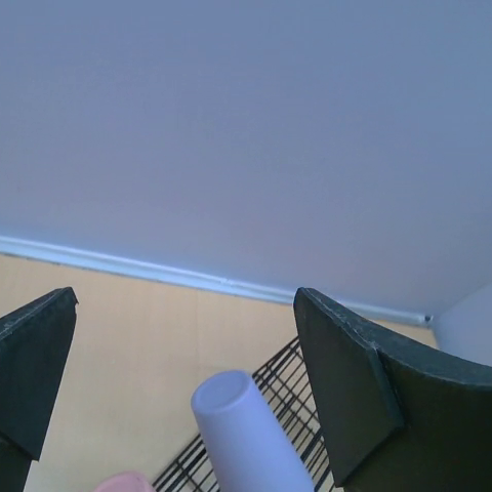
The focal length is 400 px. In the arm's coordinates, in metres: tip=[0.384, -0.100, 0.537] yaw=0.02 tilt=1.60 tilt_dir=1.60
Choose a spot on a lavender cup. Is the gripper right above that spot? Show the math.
Lavender cup: at (244, 431)
Where the gripper would land: below the picture
Error right in the picture ≈ 0.118 m
Error up in the picture ≈ 0.022 m
Picture right, in the arm's axes = (cos(yaw), sin(yaw)) = (cos(0.02), sin(0.02)) = (1.000, 0.020)
Picture up, in the arm's axes = (-sin(yaw), cos(yaw)) = (-0.020, 1.000)
Move = error right × picture right + error up × picture up = 0.118 × (1.000, 0.020) + 0.022 × (-0.020, 1.000) = (0.118, 0.024) m
Target = tip + move = (0.384, -0.100) + (0.118, 0.024) = (0.502, -0.076) m
Distance to move = √(0.118² + 0.024²) = 0.120 m
Lined up (within 0.02 m)? 0.120 ≥ 0.02, so no
